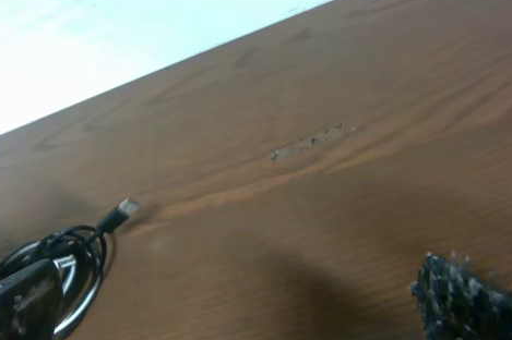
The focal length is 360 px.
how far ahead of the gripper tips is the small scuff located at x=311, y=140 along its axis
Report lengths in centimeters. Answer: 23.3cm
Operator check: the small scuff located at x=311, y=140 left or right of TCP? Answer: right
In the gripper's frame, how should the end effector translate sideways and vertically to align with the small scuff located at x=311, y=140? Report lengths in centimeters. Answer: right 7.0cm / down 3.8cm
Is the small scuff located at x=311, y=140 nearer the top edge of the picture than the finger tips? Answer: yes
